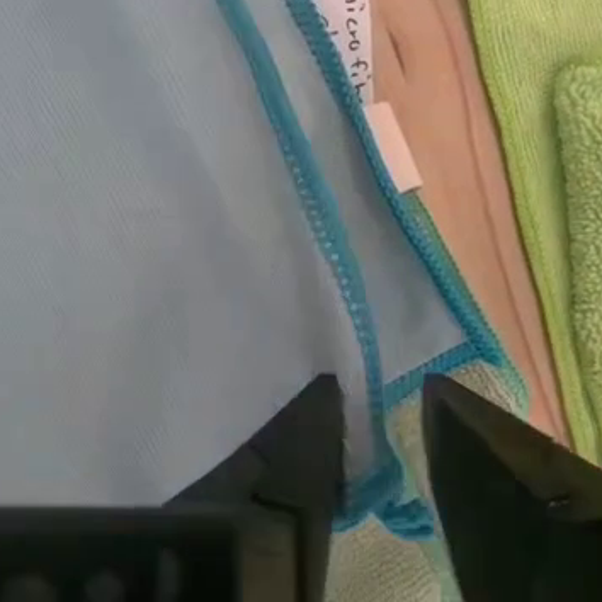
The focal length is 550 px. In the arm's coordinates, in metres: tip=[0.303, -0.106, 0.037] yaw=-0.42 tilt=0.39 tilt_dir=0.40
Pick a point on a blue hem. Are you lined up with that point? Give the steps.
Blue hem: pixel (356, 312)
Where the gripper would land: (319, 355)
Gap right in the picture ≈ 0.009 m
Gap up in the picture ≈ 0.012 m
Picture right, in the arm's axes = (cos(yaw), sin(yaw)) = (cos(-0.42), sin(-0.42)) = (0.913, -0.408)
Picture up, in the arm's axes = (-sin(yaw), cos(yaw)) = (0.408, 0.913)
Move = gap right × picture right + gap up × picture up = 0.009 × (0.913, -0.408) + 0.012 × (0.408, 0.913) = (0.013, 0.007) m
Target = tip + move = (0.303, -0.106) + (0.013, 0.007) = (0.316, -0.099) m
Length of the move = √(0.013² + 0.007²) = 0.015 m
Lined up (within 0.02 m)? 0.015 < 0.02, so yes
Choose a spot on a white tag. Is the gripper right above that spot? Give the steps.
White tag: pixel (368, 75)
Where the gripper would land: (319, 355)
Gap right in the picture ≈ 0.013 m
Gap up in the picture ≈ 0.076 m
Picture right, in the arm's axes = (cos(yaw), sin(yaw)) = (cos(-0.42), sin(-0.42)) = (0.913, -0.408)
Picture up, in the arm's axes = (-sin(yaw), cos(yaw)) = (0.408, 0.913)
Move = gap right × picture right + gap up × picture up = 0.013 × (0.913, -0.408) + 0.076 × (0.408, 0.913) = (0.043, 0.064) m
Target = tip + move = (0.303, -0.106) + (0.043, 0.064) = (0.346, -0.042) m
Length of the move = √(0.043² + 0.064²) = 0.077 m
Lined up (within 0.02 m)? 0.077 ≥ 0.02, so no
